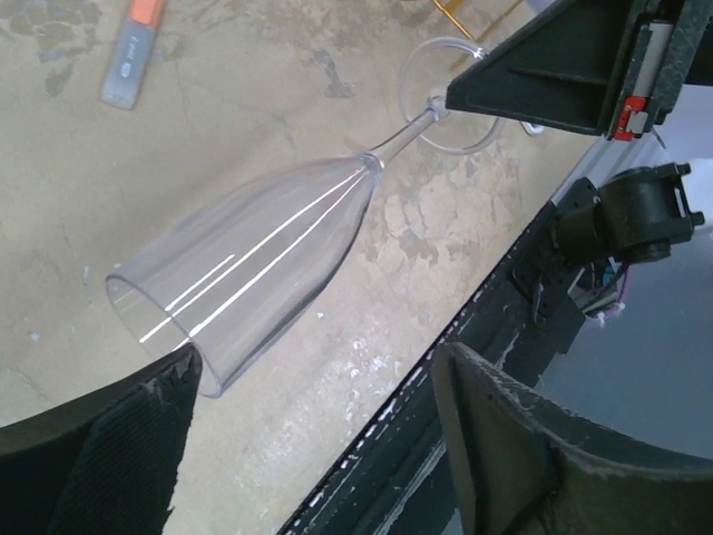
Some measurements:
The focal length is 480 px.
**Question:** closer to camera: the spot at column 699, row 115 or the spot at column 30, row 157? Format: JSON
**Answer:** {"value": "spot at column 30, row 157"}

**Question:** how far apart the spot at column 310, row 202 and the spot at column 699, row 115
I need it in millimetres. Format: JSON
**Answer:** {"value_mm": 711}

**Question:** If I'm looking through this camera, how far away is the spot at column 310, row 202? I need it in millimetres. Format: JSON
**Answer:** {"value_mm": 187}

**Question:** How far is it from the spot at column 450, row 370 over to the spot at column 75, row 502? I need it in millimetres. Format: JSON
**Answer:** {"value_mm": 103}

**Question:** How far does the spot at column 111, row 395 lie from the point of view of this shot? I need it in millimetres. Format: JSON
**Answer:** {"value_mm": 100}

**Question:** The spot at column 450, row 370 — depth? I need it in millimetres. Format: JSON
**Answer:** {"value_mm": 148}

